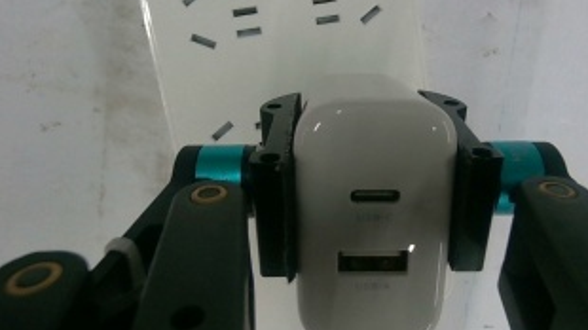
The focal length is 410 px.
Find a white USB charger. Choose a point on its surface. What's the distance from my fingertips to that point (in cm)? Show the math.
Where the fingertips would meet: pixel (358, 175), depth ≈ 11.2 cm
White USB charger: pixel (370, 217), depth ≈ 8.6 cm
Forward = object depth − fingertip depth = 8.6 − 11.2 = -2.6 cm
Right of the fingertips ≈ 0.1 cm
Down from the fingertips ≈ 0.7 cm
Total distance = √(forward² + right² + down²) = √((-2.6)² + 0.1² + 0.7²) = 2.7 cm
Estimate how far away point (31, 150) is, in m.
0.150
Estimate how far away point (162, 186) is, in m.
0.159
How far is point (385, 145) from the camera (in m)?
0.083
